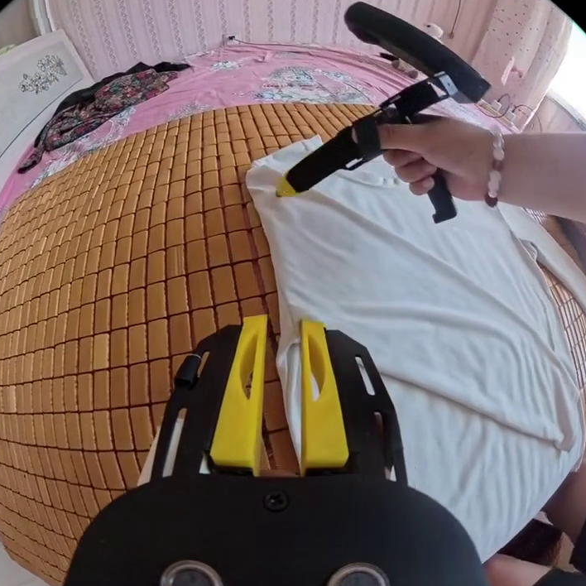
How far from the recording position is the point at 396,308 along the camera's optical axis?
208 millimetres

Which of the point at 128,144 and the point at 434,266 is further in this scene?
the point at 128,144

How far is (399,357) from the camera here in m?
0.188

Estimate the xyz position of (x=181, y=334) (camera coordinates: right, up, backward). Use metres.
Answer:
(-0.098, -0.035, -0.189)

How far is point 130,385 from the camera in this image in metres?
0.165

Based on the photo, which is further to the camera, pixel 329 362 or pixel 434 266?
pixel 434 266

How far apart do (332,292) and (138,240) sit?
0.727ft

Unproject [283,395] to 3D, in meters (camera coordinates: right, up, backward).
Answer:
(-0.007, -0.080, -0.171)

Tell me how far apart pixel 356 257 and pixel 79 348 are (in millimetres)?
302

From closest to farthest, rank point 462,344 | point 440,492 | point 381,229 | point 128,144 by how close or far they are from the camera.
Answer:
point 440,492, point 462,344, point 381,229, point 128,144

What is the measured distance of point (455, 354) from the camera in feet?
0.634

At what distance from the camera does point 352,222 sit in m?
0.248

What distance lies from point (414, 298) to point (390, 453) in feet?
0.614

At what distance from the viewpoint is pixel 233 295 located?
8.14 inches

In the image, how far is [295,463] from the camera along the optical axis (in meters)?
0.152

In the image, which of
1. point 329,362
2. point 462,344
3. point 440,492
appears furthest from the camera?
point 462,344

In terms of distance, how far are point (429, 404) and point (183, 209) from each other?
32.8 centimetres

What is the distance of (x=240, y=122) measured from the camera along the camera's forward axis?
1.145 feet

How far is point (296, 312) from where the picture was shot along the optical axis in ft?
0.646

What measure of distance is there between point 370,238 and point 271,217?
108 millimetres

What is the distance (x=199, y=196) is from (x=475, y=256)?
356 mm

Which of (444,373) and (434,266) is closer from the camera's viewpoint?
(444,373)

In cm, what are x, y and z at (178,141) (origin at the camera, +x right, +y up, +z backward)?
(-18.9, 26.2, -32.2)
